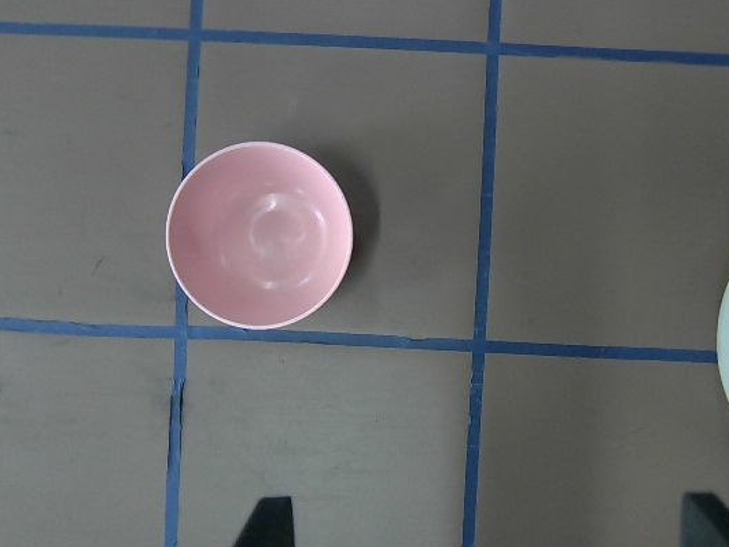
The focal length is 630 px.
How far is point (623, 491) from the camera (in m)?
0.512
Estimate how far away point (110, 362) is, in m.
0.516
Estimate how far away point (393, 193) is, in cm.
51.2
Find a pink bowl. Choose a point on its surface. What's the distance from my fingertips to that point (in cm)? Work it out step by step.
Where the fingertips would meet: pixel (482, 509), depth ≈ 16.0 cm
Pink bowl: pixel (260, 230), depth ≈ 50.6 cm
Ahead = object depth - fingertip depth = 50.6 - 16.0 = 34.6 cm
Right of the fingertips ≈ -15.2 cm
Down from the fingertips ≈ -9.6 cm
Distance = √(ahead² + right² + down²) = √(34.6² + (-15.2)² + (-9.6)²) = 39.0 cm
